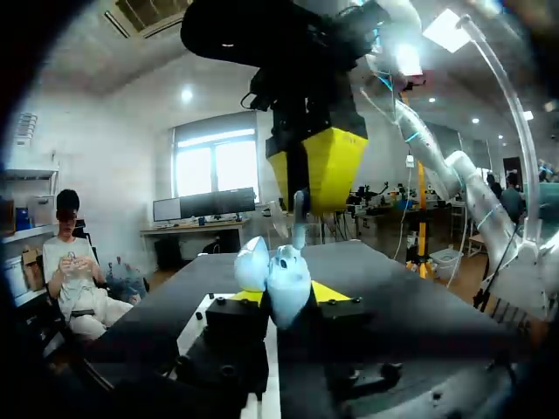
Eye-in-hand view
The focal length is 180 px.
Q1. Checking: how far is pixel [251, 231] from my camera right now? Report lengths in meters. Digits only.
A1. 2.596

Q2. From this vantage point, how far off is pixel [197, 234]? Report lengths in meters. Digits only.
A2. 2.504

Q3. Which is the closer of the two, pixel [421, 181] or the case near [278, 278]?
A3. case near [278, 278]

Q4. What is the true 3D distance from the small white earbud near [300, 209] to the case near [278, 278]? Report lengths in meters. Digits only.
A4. 0.039

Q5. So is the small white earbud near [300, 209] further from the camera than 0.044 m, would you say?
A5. yes

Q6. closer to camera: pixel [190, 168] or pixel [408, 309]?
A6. pixel [408, 309]

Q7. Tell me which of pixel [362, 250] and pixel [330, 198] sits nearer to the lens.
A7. pixel [330, 198]

